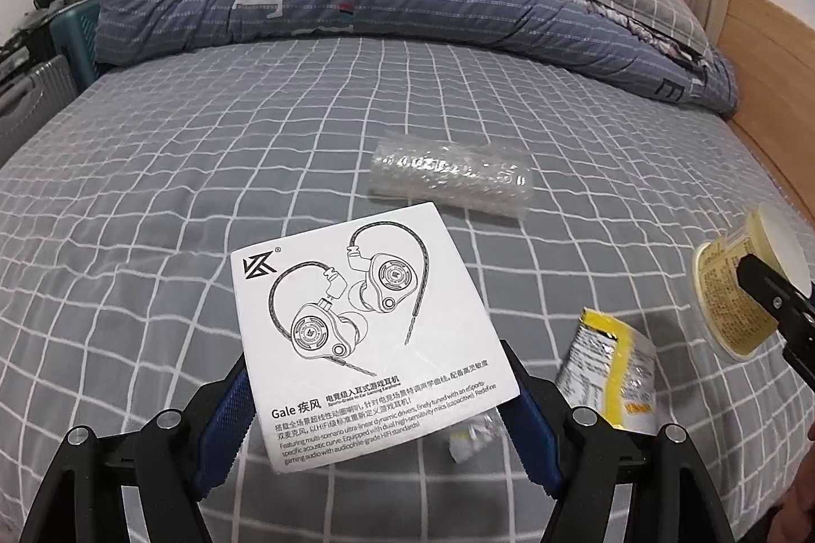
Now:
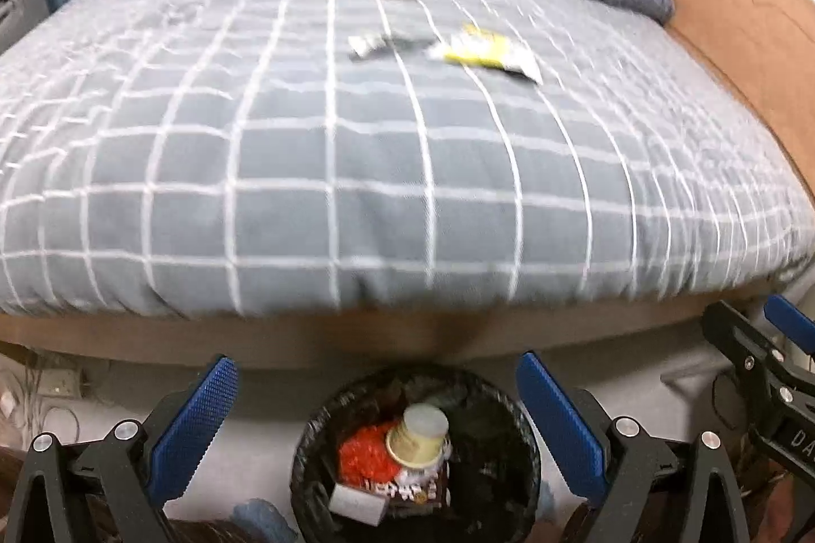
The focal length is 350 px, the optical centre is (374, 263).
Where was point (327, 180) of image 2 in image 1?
out of view
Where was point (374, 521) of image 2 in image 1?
out of view
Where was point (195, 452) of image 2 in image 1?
on the gripper
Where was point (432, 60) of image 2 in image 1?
hidden
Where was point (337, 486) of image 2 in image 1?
out of view
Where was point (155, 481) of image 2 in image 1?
on the gripper
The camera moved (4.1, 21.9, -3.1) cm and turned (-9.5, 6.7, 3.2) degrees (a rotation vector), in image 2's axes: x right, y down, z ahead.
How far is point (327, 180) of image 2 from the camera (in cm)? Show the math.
In image 1: out of view, so can't triangulate
Depth ≈ 15.9 cm
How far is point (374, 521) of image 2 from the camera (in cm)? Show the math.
In image 1: out of view, so can't triangulate
Depth ≈ 35.6 cm
